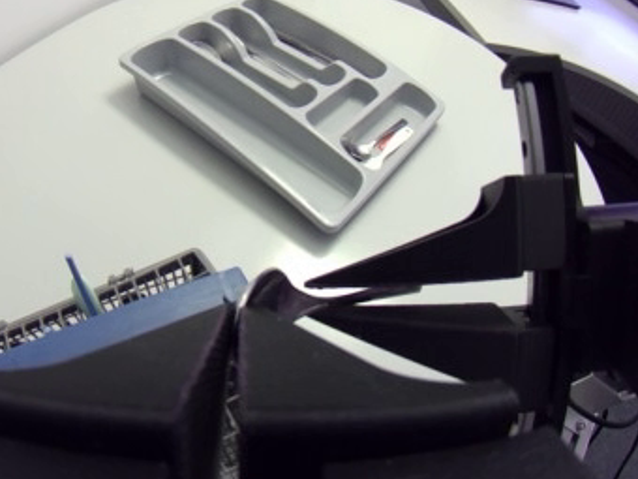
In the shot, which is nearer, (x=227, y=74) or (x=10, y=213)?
(x=10, y=213)

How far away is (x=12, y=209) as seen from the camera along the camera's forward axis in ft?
1.30

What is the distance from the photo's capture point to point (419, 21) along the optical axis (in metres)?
0.75

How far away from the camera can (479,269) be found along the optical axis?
124 millimetres

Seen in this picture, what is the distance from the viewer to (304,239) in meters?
0.45

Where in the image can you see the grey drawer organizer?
(154, 68)

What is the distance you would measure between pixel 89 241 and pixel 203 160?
164mm

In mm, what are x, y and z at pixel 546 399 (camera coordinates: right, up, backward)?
(79, -54, -123)

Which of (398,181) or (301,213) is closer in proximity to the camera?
(301,213)

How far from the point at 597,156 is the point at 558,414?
2403 millimetres

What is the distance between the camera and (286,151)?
0.51 m

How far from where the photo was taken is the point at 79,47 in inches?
22.09

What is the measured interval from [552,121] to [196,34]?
55.4 centimetres

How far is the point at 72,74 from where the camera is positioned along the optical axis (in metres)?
0.53

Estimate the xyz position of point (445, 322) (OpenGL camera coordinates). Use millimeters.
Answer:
(42, -27, -134)

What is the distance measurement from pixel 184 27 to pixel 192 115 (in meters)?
0.18

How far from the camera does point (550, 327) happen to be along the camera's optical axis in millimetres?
123

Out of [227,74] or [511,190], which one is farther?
[227,74]
